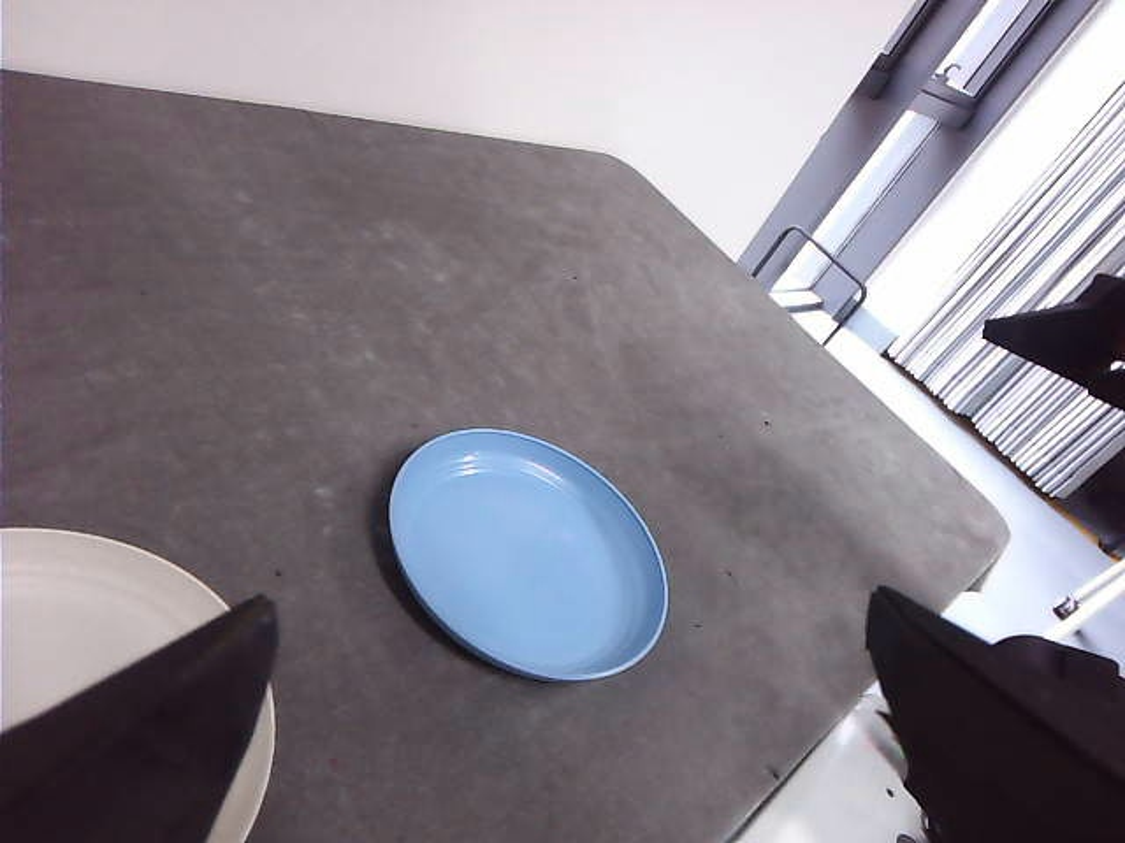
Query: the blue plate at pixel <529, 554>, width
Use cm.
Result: 19.9 cm
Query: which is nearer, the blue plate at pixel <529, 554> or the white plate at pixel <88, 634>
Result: the white plate
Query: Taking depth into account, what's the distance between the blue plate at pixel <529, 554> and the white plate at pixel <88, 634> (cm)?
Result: 25.6 cm
